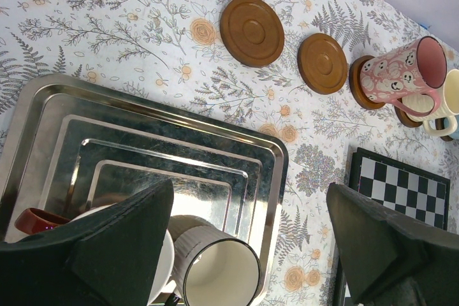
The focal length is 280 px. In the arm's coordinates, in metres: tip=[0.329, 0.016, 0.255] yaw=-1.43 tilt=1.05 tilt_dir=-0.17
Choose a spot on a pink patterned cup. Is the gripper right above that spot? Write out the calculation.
Pink patterned cup: at (405, 72)
Going straight down, the gripper lands at: (167, 186)
Gap right in the picture ≈ 0.352 m
Gap up in the picture ≈ 0.184 m
Picture right, in the arm's axes = (cos(yaw), sin(yaw)) = (cos(-1.43), sin(-1.43)) = (0.140, -0.990)
Picture up, in the arm's axes = (-sin(yaw), cos(yaw)) = (0.990, 0.140)
Move = gap right × picture right + gap up × picture up = 0.352 × (0.140, -0.990) + 0.184 × (0.990, 0.140) = (0.231, -0.323) m
Target = tip + move = (0.329, 0.016) + (0.231, -0.323) = (0.560, -0.307) m
Distance to move = √(0.231² + (-0.323)²) = 0.397 m
Lined up (within 0.02 m)? 0.397 ≥ 0.02, so no
